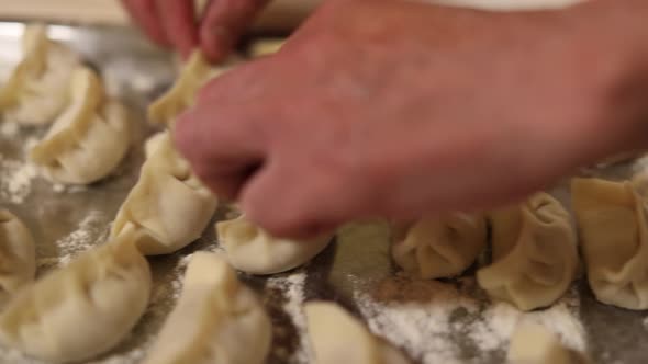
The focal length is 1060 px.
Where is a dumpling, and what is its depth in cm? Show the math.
Pixel: (166, 203)
Endpoints: (155, 254), (169, 134)
Size in the image = sqrt((169 - 155)^2 + (254 - 134)^2) = 121 px
Real size ≈ 6.3 cm
Depth = focal length * real size / size in the image = 1060 * 6.3 / 121 = 55.2 cm
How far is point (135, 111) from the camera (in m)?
0.638
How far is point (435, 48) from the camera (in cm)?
41.7
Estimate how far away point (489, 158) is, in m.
0.393
